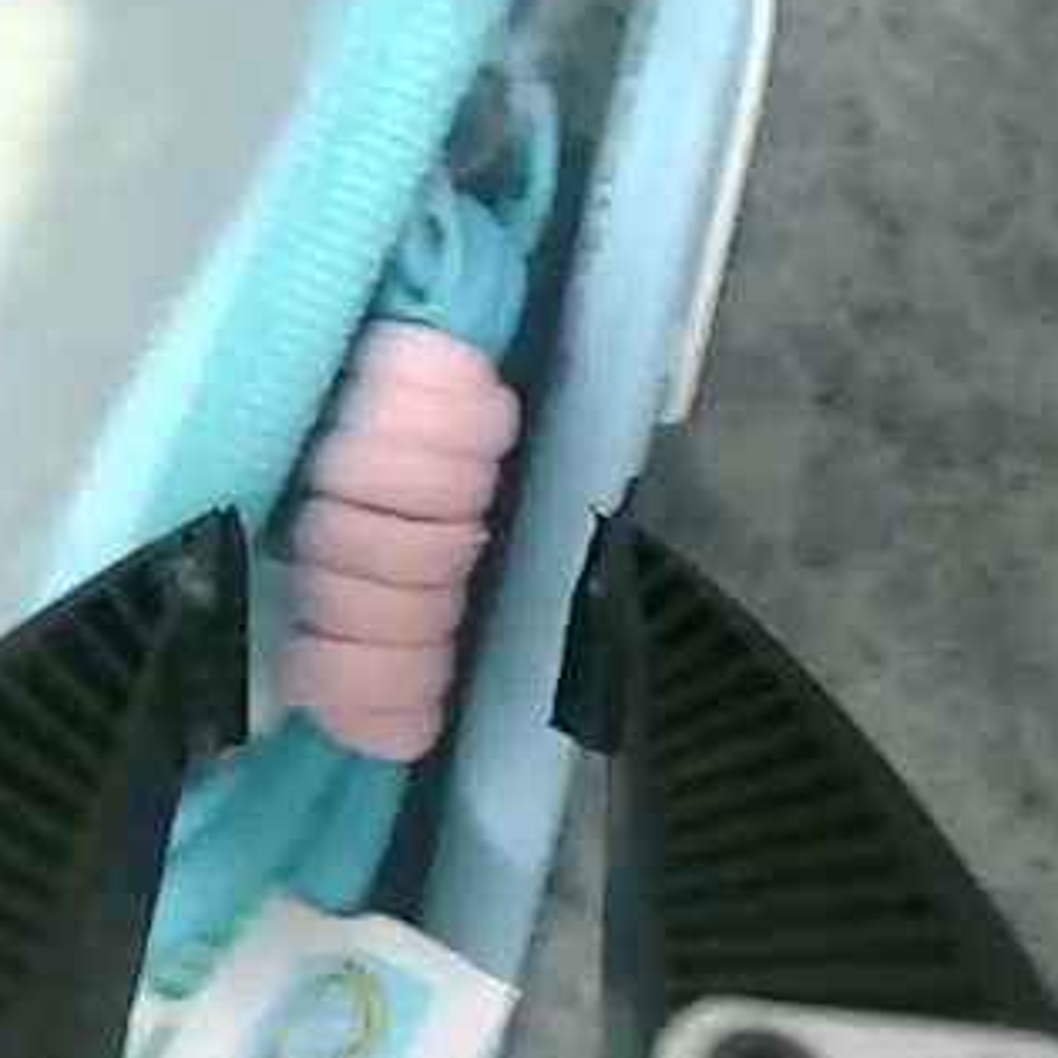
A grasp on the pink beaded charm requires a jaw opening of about 17 mm.
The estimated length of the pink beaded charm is 37 mm.
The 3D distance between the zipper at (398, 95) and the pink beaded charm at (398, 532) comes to 38 mm.
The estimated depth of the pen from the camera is 141 mm.
